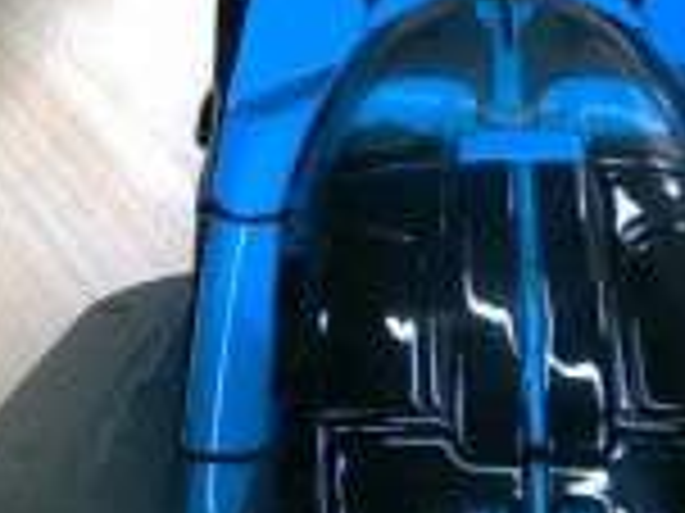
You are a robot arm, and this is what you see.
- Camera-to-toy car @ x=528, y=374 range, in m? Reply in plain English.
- Depth: 0.075 metres.
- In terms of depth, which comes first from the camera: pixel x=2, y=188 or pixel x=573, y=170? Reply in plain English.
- pixel x=573, y=170
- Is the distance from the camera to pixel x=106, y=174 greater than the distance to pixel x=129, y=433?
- yes
